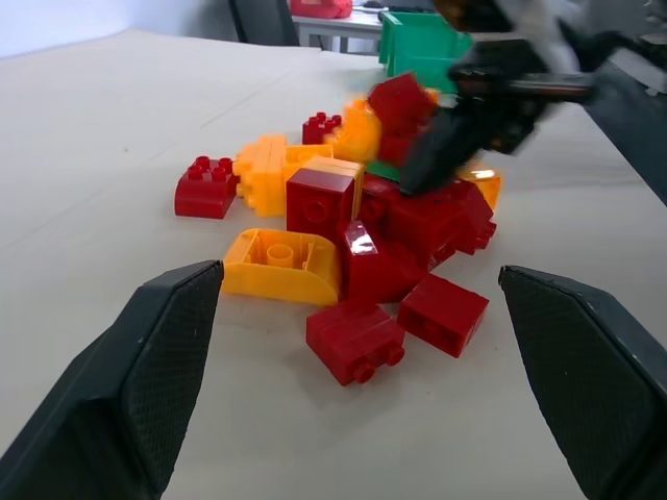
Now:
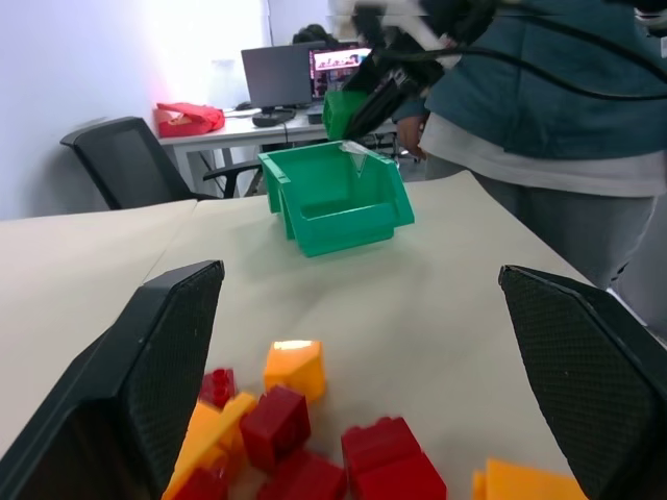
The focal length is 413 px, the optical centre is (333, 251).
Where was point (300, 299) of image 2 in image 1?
hidden
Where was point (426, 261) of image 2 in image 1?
hidden
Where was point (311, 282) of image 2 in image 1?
hidden
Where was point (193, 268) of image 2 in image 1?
on the gripper
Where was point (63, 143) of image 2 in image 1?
out of view
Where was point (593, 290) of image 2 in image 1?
on the gripper
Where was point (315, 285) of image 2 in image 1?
hidden
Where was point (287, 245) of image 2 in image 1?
hidden
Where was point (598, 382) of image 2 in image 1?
on the gripper
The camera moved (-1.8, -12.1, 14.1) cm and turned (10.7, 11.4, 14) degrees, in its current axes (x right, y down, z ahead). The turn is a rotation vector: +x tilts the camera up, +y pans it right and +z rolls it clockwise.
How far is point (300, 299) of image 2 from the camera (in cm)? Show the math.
Match in image 1: hidden, so can't triangulate
Estimated depth ≈ 37.8 cm
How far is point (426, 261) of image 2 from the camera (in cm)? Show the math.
Match in image 1: hidden, so can't triangulate
Estimated depth ≈ 42.8 cm
